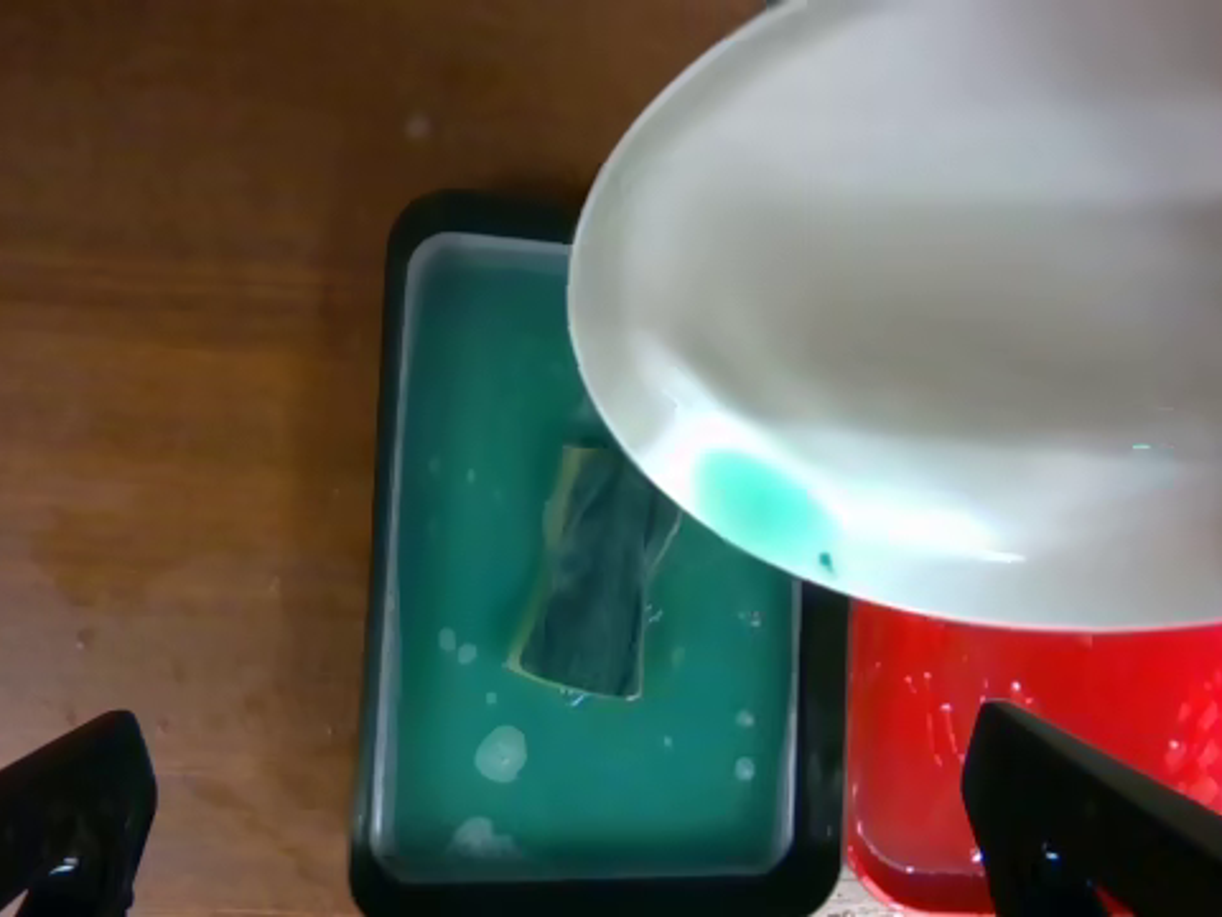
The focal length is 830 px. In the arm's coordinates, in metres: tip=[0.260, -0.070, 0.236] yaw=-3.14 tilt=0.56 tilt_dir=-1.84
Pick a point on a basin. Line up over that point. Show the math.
Basin: pixel (472, 762)
Where the gripper would land: (462, 593)
Offset right in the picture ~ 0.005 m
Offset up in the picture ~ -0.067 m
Picture right, in the arm's axes = (cos(yaw), sin(yaw)) = (cos(-3.14), sin(-3.14)) = (-1.000, -0.002)
Picture up, in the arm's axes = (-sin(yaw), cos(yaw)) = (0.002, -1.000)
Move = offset right * picture right + offset up * picture up = 0.005 * (-1.000, -0.002) + (-0.067) * (0.002, -1.000) = (-0.005, 0.067) m
Target = tip + move = (0.260, -0.070) + (-0.005, 0.067) = (0.255, -0.003) m
Length of the move = sqrt((-0.005)**2 + 0.067**2) = 0.067 m
Lined up to begin with (within 0.02 m)? 0.067 >= 0.02, so no
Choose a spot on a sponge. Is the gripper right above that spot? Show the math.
Sponge: pixel (602, 574)
Where the gripper would land: (462, 593)
Offset right in the picture ~ 0.055 m
Offset up in the picture ~ 0.008 m
Picture right, in the arm's axes = (cos(yaw), sin(yaw)) = (cos(-3.14), sin(-3.14)) = (-1.000, -0.002)
Picture up, in the arm's axes = (-sin(yaw), cos(yaw)) = (0.002, -1.000)
Move = offset right * picture right + offset up * picture up = 0.055 * (-1.000, -0.002) + 0.008 * (0.002, -1.000) = (-0.055, -0.008) m
Target = tip + move = (0.260, -0.070) + (-0.055, -0.008) = (0.205, -0.078) m
Length of the move = sqrt((-0.055)**2 + (-0.008)**2) = 0.056 m
Lined up (within 0.02 m)? 0.056 >= 0.02, so no
